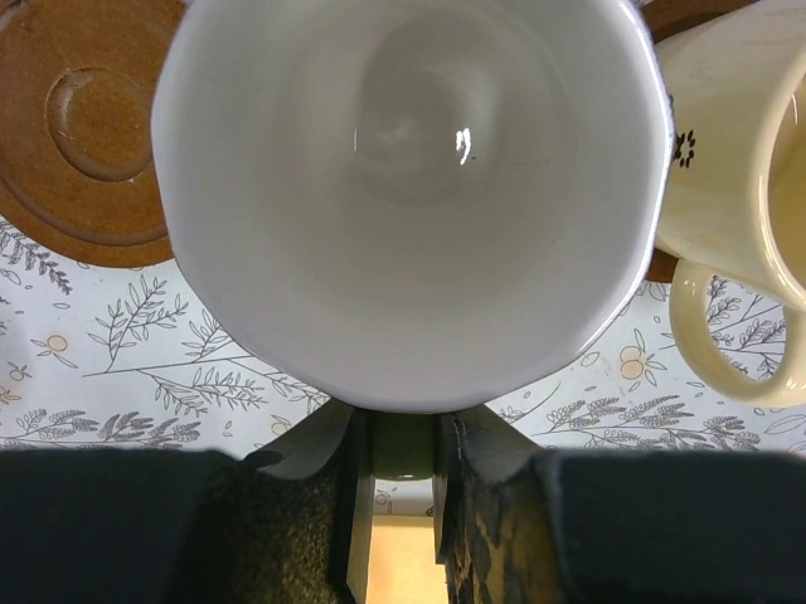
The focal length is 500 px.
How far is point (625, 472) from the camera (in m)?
0.033
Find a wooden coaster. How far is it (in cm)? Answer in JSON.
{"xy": [76, 139], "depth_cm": 18.8}
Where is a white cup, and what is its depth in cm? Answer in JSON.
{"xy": [409, 189], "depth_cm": 10.2}
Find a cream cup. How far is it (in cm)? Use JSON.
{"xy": [743, 176], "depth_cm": 10.4}
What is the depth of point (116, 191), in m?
0.192
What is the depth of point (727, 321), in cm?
22.3
